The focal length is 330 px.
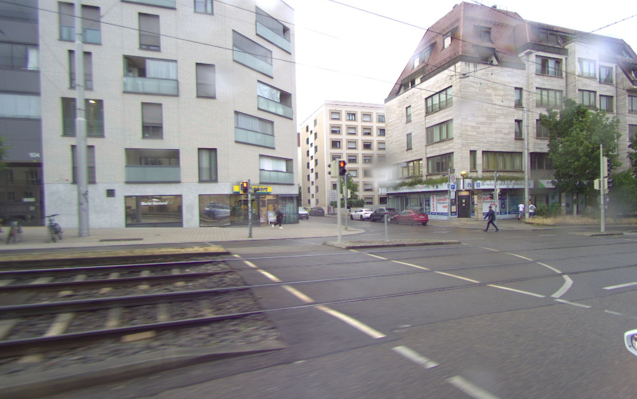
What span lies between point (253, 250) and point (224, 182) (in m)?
15.4

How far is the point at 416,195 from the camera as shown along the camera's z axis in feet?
125

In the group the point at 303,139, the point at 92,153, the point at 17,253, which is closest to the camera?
the point at 17,253

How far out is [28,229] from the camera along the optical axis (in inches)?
546

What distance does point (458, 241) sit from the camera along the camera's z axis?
12.7m

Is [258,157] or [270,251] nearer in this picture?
[270,251]

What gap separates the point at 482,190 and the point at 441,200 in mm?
3941

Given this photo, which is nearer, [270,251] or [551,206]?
[270,251]

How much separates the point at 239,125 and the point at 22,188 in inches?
689

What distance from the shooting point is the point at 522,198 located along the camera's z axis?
3007cm

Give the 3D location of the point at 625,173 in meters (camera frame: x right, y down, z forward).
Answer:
(29.11, -2.39, 31.26)

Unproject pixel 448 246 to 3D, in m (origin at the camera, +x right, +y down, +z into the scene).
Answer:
(4.48, 1.55, 11.38)

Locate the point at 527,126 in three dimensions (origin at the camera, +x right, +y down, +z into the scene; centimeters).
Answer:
(2150, -723, 3393)

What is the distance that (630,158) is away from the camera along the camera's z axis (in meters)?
33.9

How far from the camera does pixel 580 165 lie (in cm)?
3055

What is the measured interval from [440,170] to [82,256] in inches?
1272

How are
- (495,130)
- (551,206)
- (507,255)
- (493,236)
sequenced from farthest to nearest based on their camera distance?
(495,130) > (551,206) > (493,236) > (507,255)

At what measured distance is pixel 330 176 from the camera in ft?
217

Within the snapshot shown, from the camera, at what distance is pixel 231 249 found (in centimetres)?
934

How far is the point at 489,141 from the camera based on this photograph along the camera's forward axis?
32514 mm

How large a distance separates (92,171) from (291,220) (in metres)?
13.6

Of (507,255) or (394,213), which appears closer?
(507,255)

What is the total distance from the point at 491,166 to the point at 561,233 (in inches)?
724
